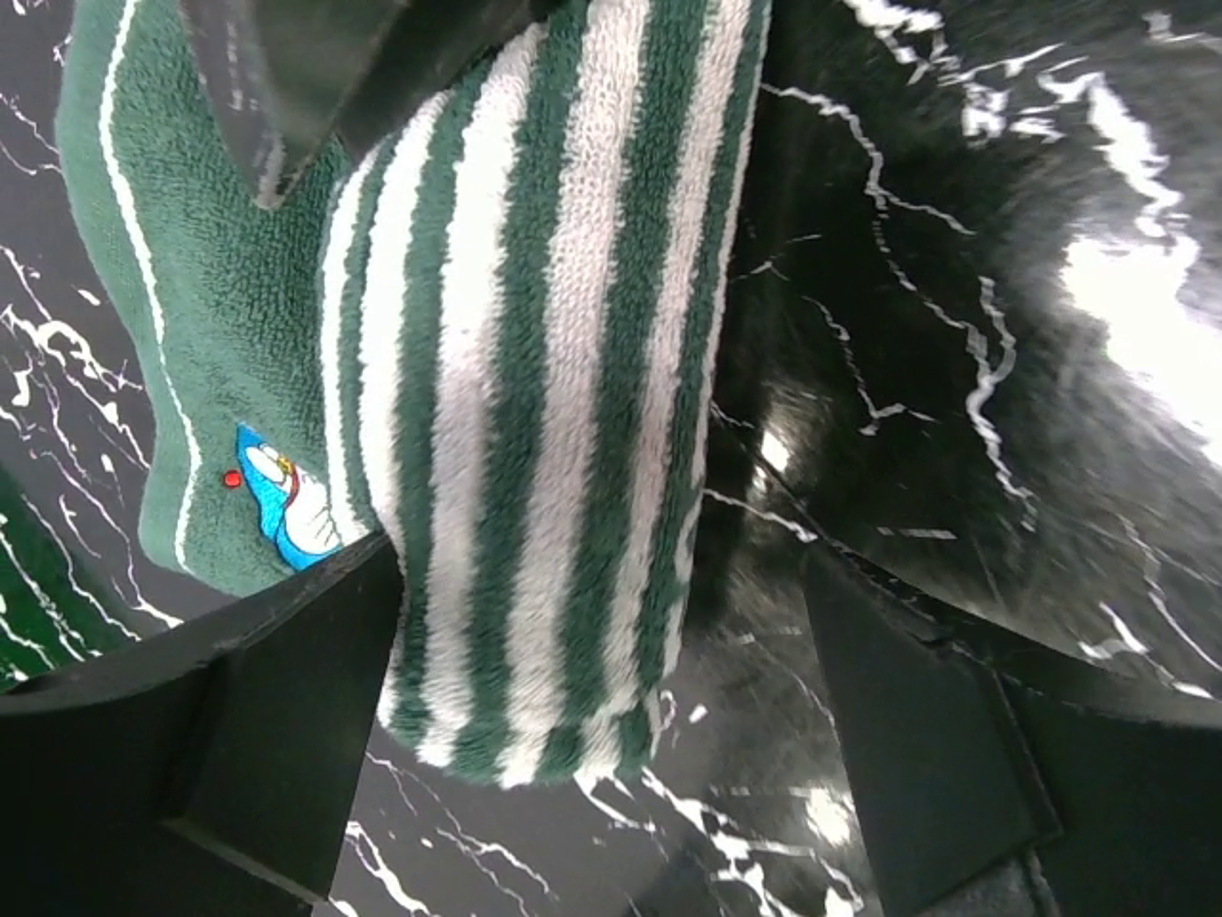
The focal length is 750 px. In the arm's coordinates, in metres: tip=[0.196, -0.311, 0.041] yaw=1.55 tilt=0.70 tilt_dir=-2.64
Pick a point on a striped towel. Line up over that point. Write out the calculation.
Striped towel: pixel (527, 247)
Where the gripper would land: (604, 562)
Offset right in the picture ≈ -0.004 m
Offset up in the picture ≈ 0.060 m
Picture right, in the arm's axes = (cos(yaw), sin(yaw)) = (cos(1.55), sin(1.55)) = (0.021, 1.000)
Picture up, in the arm's axes = (-sin(yaw), cos(yaw)) = (-1.000, 0.021)
Move = offset right · picture right + offset up · picture up = -0.004 · (0.021, 1.000) + 0.060 · (-1.000, 0.021) = (-0.060, -0.003) m
Goal = tip + move = (0.196, -0.311) + (-0.060, -0.003) = (0.136, -0.314) m
Length of the move = √((-0.060)² + (-0.003)²) = 0.060 m
Lined up to begin with (within 0.02 m)? 0.060 ≥ 0.02, so no
